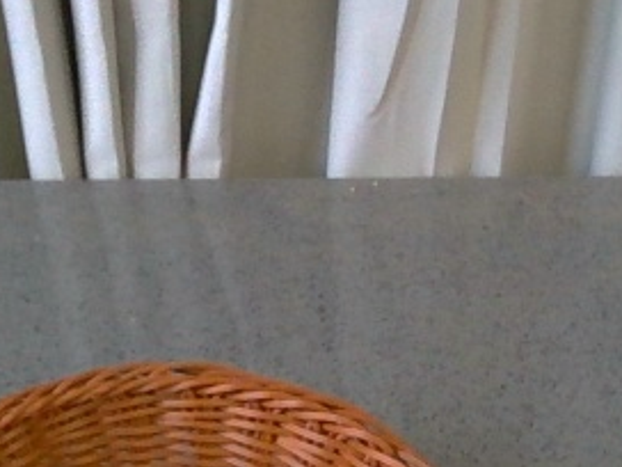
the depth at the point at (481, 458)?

The camera is 41.8 cm from the point at (481, 458).

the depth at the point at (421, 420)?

The camera is 44.1 cm from the point at (421, 420).

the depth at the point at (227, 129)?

The camera is 64.0 cm from the point at (227, 129).

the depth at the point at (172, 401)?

The camera is 36.4 cm from the point at (172, 401).

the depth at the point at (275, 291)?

The camera is 53.4 cm from the point at (275, 291).

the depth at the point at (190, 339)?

The camera is 49.5 cm from the point at (190, 339).

